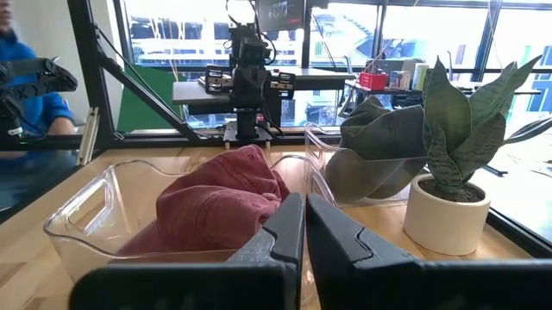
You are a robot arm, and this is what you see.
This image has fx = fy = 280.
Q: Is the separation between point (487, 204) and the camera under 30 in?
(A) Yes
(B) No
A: A
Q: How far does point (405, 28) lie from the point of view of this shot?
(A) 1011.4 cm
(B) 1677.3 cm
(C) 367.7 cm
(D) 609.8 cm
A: C
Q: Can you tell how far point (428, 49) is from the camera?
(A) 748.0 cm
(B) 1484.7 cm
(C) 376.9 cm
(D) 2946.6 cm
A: C
